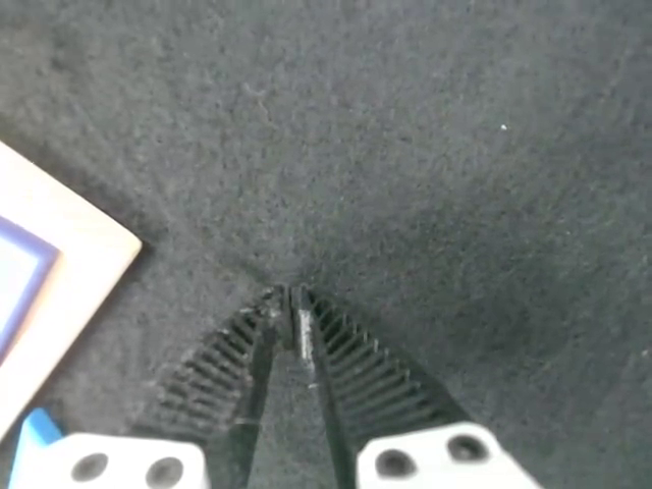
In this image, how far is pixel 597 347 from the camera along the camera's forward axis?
0.132m

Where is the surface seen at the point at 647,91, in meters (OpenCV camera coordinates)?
(0.079, -0.035, 0.111)

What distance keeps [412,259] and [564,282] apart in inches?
1.67

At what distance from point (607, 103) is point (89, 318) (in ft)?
0.463

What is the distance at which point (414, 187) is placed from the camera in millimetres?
119

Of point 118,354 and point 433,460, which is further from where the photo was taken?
point 118,354

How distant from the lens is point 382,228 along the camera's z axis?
0.122 meters

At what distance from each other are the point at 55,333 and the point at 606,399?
0.515 ft

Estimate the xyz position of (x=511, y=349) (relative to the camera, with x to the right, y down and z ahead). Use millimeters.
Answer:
(55, 32, 133)

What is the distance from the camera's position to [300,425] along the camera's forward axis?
14.0 centimetres

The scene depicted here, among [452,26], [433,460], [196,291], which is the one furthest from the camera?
[196,291]

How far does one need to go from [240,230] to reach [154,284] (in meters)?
0.029

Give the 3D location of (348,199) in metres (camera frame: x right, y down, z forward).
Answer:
(0.007, -0.010, 0.120)

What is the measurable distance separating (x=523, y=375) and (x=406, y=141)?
3.02 inches

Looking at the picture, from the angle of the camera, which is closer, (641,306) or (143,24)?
(143,24)

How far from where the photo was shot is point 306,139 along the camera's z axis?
115 millimetres

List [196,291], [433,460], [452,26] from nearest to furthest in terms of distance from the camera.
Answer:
[433,460] < [452,26] < [196,291]

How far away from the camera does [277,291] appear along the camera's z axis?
12.5 centimetres

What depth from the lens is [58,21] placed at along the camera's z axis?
4.24 inches

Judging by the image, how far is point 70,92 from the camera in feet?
0.369

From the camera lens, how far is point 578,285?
127mm

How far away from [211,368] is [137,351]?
0.048 meters

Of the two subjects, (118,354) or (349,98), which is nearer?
(349,98)
